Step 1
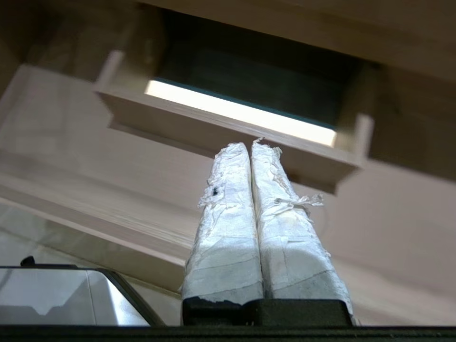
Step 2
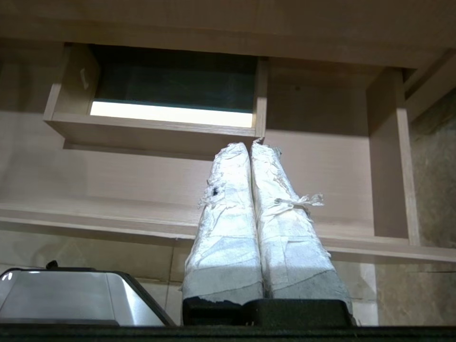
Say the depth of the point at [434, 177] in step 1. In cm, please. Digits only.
54.6
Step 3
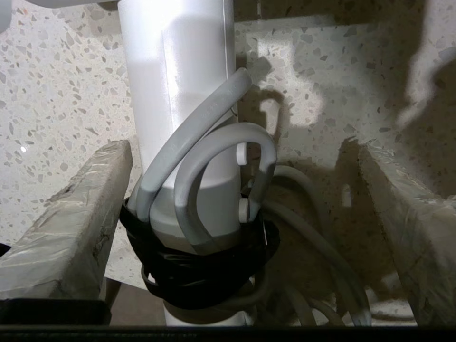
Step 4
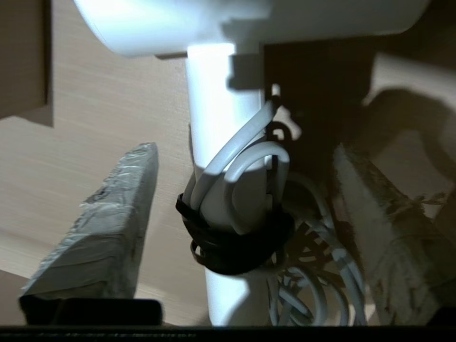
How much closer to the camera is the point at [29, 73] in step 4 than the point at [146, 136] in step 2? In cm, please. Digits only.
43.1
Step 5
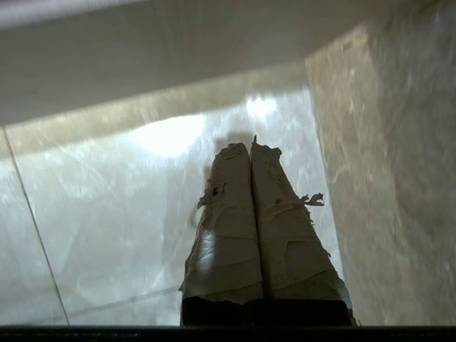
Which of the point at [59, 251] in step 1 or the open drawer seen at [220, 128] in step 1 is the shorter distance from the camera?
open drawer seen at [220, 128] in step 1
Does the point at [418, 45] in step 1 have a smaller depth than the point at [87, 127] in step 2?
yes
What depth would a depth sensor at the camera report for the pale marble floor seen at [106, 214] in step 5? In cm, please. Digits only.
55.4
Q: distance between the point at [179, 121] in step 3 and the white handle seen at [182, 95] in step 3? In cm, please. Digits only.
0.7
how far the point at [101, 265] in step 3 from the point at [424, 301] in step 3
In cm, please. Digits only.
8.8
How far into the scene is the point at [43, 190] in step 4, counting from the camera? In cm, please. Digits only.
20.5
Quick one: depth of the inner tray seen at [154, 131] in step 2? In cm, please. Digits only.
57.4
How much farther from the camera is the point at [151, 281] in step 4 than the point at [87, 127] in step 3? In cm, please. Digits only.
8.4
